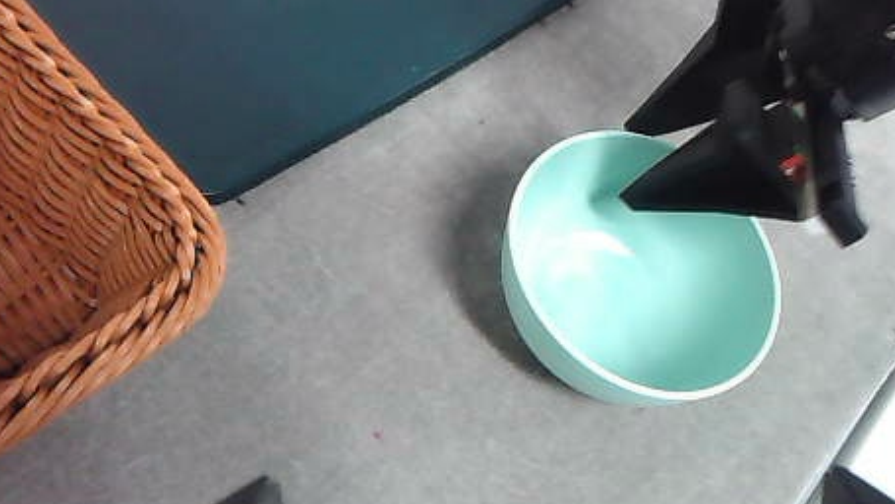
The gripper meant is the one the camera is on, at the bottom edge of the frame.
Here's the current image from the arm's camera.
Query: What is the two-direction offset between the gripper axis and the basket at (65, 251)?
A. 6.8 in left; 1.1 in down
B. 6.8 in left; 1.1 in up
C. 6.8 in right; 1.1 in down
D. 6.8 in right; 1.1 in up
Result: A. 6.8 in left; 1.1 in down
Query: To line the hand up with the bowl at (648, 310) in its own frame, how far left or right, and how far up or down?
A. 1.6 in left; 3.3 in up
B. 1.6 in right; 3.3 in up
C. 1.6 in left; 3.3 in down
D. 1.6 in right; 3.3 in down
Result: D. 1.6 in right; 3.3 in down
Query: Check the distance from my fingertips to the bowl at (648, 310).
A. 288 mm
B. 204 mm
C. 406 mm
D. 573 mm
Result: A. 288 mm
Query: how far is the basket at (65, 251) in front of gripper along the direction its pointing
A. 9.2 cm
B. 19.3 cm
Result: B. 19.3 cm
